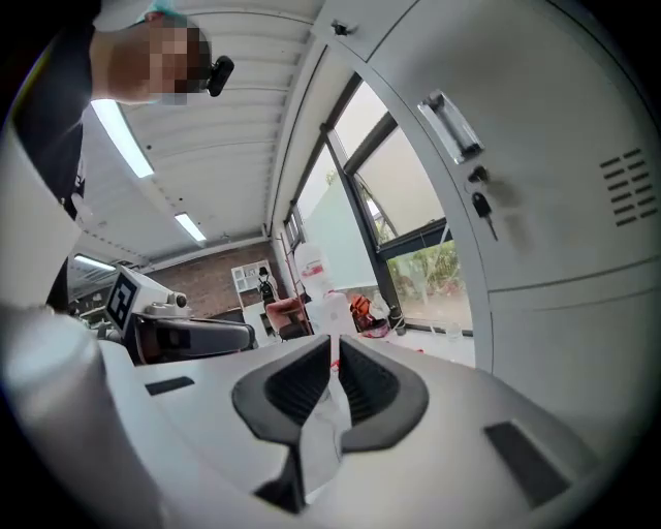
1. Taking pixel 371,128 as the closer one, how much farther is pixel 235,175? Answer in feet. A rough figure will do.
about 3 ft
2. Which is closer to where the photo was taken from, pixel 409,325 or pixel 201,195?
pixel 409,325
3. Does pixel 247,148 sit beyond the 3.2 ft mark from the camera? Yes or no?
yes
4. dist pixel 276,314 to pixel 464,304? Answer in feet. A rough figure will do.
about 8 ft
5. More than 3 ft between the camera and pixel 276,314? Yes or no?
yes
